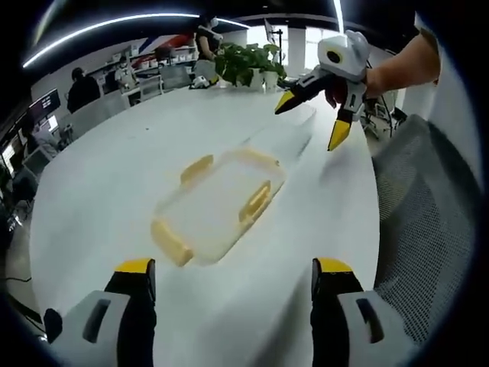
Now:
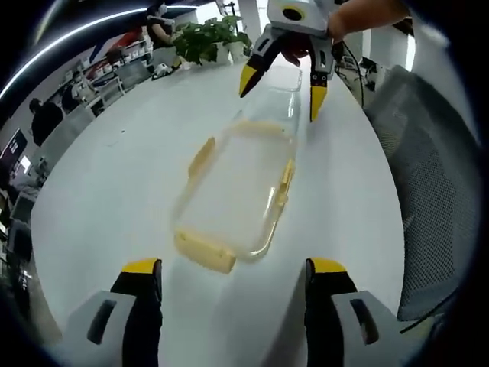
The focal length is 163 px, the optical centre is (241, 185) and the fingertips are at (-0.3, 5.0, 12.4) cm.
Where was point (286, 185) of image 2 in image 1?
[255, 208]
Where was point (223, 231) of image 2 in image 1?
[191, 231]
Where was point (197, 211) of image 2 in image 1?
[177, 211]
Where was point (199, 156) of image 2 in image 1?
[193, 167]
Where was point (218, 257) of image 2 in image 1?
[176, 248]
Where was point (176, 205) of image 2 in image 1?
[161, 202]
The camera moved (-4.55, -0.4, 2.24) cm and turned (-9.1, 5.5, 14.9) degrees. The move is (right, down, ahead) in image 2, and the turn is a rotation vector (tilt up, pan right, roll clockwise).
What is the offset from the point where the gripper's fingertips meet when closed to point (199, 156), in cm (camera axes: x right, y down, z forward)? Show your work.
In image 1: (193, 167)
Lens distortion: small
Without the rotation = (193, 167) rotated by (9.1, -5.5, -14.9) degrees = (167, 155)
Shift in x = 167 - 199 = -32 px
Pixels from centre = 167 - 241 = -74 px
Depth = (focal length × move right - pixels from centre × move ahead) / shift = (163 × (-4.55) - (-74) × 2.24) / (-32) = (-741.65 - (-165.76)) / (-32) = -575.89 / (-32) = 18.0 cm
Right of the camera = (x - centre x) × depth / focal length = (199 - 241) × 18.0 / 163 = -4.6 cm
Down from the camera = (y - centre y) × depth / focal length = (156 - 185) × 18.0 / 163 = -3.2 cm
Offset = (right, down, depth) - fingertips = (-4.6, -3.2, 18.0) - (-0.3, 5.0, 12.4) = (-4.3, -8.2, 5.6) cm
Between the fingers? no
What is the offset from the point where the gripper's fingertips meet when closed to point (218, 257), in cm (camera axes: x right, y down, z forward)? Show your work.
In image 1: (176, 248)
Lens distortion: too large to triangulate
Depth by eye ≈ 13.7 cm
Right of the camera ≈ -2.1 cm
Down from the camera ≈ 6.6 cm
Offset = (right, down, depth) - fingertips = (-2.1, 6.6, 13.7) - (-0.3, 5.0, 12.4) = (-1.8, 1.6, 1.3) cm
Between the fingers? maybe
